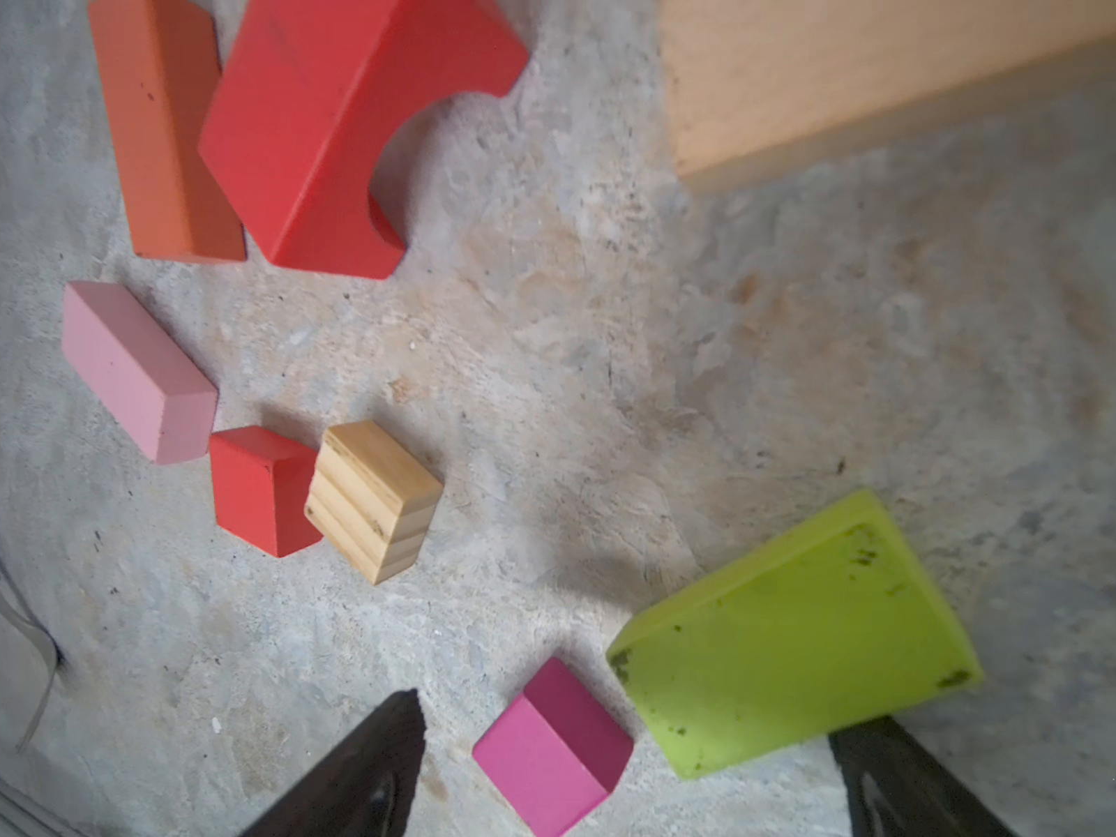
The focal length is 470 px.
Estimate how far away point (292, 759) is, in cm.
19.3
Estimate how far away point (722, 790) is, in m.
0.111
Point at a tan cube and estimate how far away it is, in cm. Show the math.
Location: (376, 492)
Opposite edges: (330, 540), (409, 454)
Apparent span = √((409 − 330)² + (540 − 454)²) = 117 px
Real span ≈ 3.2 cm
Distance = focal length × real span ÷ apparent span = 470 × 3.2 ÷ 117 = 12.9 cm
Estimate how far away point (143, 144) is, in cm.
12.7
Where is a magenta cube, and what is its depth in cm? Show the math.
Location: (553, 754)
Opposite edges: (503, 795), (602, 706)
Apparent span = √((602 − 503)² + (795 − 706)²) = 133 px
Real span ≈ 3.4 cm
Distance = focal length × real span ÷ apparent span = 470 × 3.4 ÷ 133 = 12.0 cm
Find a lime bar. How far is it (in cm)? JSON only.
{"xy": [818, 637], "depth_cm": 7.9}
